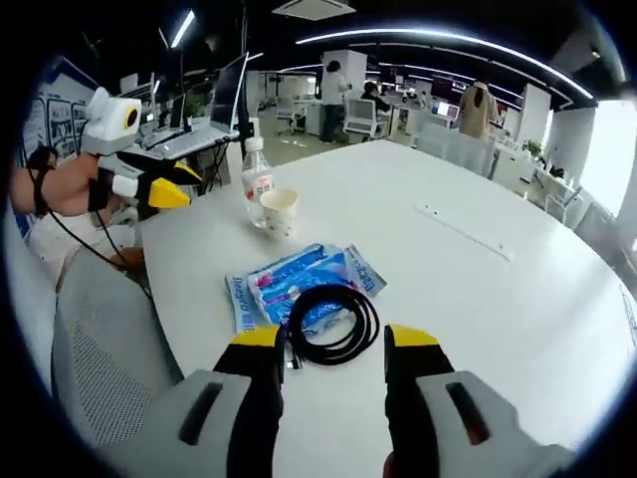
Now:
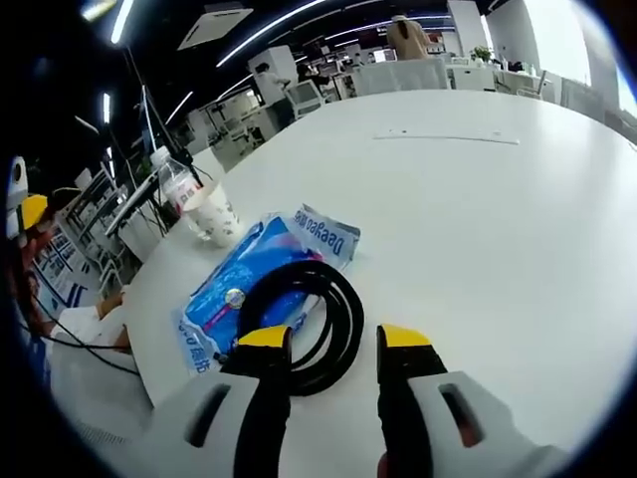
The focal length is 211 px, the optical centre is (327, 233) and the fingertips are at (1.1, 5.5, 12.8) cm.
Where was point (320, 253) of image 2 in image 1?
[358, 286]
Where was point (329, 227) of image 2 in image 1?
[368, 272]
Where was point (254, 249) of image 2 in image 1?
[318, 266]
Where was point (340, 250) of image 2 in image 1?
[370, 289]
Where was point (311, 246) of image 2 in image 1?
[353, 279]
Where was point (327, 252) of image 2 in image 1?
[361, 287]
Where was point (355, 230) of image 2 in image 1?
[384, 281]
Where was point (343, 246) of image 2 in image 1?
[373, 288]
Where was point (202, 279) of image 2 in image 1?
[261, 264]
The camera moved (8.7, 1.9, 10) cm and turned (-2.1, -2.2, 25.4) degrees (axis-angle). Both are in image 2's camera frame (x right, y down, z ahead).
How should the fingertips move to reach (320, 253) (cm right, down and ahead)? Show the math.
Same point in image 1: (358, 286)
Lens distortion: small
Corrected for the turn = (358, 286) rotated by (2.1, 2.2, -25.4) degrees = (384, 258)
Shift in x = 384 - 320 = 64 px
Pixels from centre = 384 - 327 = 57 px
Depth = (focal length * move right - pixels from centre * move ahead) / shift = (211 * 8.7 - 57 * 10) / 64 = (1835.7 - 570) / 64 = 1265.7 / 64 = 19.8 cm
Right of the camera = (x - centre x) * depth / focal length = (320 - 327) * 19.8 / 211 = -0.7 cm
Down from the camera = (y - centre y) * depth / focal length = (253 - 233) * 19.8 / 211 = 1.9 cm
Offset = (right, down, depth) - fingertips = (-0.7, 1.9, 19.8) - (1.1, 5.5, 12.8) = (-1.8, -3.6, 7.0) cm
Is that point where the fingertips would close? no
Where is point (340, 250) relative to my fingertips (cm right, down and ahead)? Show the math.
Same point in image 1: (370, 289)
Lens distortion: too large to triangulate
Depth ≈ 18.9 cm
Right of the camera = (x - centre x) * depth / focal length = (340 - 327) * 18.9 / 211 = 1.2 cm
Down from the camera = (y - centre y) * depth / focal length = (250 - 233) * 18.9 / 211 = 1.5 cm
Offset = (right, down, depth) - fingertips = (1.2, 1.5, 18.9) - (1.1, 5.5, 12.8) = (0.1, -4.0, 6.1) cm
Is that point where the fingertips would close? no
